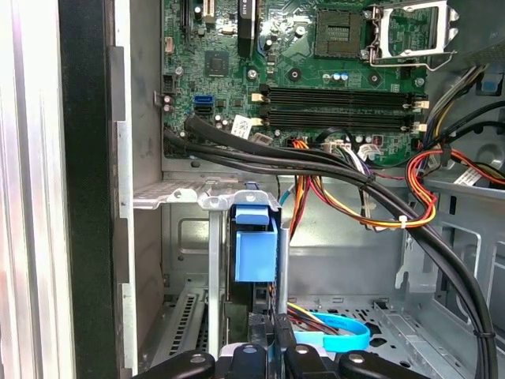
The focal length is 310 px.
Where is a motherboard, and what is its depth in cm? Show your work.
Pixel: (276, 70)
Edge pixels: (162, 82), (424, 82)
Size in the image = 424 - 162 = 262 px
Actual size ~ 24.2 cm
Depth = focal length * actual size / size in the image = 310 * 24.2 / 262 = 28.6 cm
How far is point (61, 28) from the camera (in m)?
0.13
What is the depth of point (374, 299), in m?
0.34
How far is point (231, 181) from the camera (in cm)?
28.7
